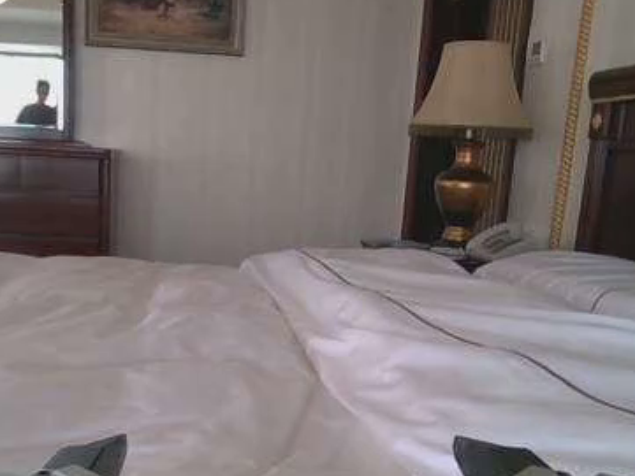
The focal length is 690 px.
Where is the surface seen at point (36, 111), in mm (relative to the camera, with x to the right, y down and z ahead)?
(-1403, -632, 3378)

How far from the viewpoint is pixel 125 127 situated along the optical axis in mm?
3511

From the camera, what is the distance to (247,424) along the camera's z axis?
708mm

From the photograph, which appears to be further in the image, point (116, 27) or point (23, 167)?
point (116, 27)

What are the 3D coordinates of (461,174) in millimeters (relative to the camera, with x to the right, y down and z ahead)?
(504, -219, 2509)

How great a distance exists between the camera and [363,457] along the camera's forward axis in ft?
2.16

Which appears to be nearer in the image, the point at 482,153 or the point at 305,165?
the point at 482,153

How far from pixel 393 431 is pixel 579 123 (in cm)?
184.8

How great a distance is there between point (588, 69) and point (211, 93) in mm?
1926

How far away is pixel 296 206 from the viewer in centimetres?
373.6

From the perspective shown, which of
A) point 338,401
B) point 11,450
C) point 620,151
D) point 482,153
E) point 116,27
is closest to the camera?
point 11,450

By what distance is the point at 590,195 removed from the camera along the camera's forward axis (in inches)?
82.08

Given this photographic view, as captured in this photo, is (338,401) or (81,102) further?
(81,102)

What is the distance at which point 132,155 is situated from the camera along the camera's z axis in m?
3.53

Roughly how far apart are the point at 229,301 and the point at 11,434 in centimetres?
60.6

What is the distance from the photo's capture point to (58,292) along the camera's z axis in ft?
3.97

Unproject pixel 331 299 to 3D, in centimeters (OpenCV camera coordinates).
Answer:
(2.1, 10.1, 112.2)

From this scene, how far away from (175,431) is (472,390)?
0.30 metres

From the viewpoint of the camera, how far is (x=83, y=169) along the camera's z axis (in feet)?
9.96

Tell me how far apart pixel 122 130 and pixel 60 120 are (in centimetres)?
30.6

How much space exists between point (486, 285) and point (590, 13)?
4.912 feet

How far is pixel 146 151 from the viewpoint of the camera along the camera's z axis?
3549 mm

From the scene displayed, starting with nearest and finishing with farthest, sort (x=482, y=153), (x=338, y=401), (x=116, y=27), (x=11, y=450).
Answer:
(x=11, y=450) → (x=338, y=401) → (x=482, y=153) → (x=116, y=27)
